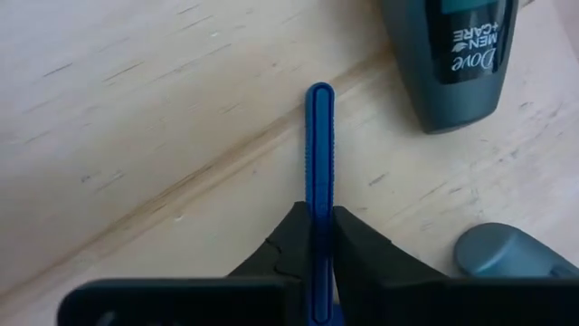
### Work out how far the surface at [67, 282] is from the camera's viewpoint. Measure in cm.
About 9.5 cm from the camera.

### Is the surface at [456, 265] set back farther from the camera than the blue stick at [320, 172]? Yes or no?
yes

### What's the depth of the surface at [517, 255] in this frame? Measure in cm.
10.3 cm.

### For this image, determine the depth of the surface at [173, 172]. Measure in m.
The surface at [173, 172] sits about 0.098 m away.

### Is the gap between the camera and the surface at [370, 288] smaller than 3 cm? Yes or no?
no

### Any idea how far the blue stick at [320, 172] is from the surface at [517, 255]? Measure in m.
Roughly 0.077 m in a straight line.

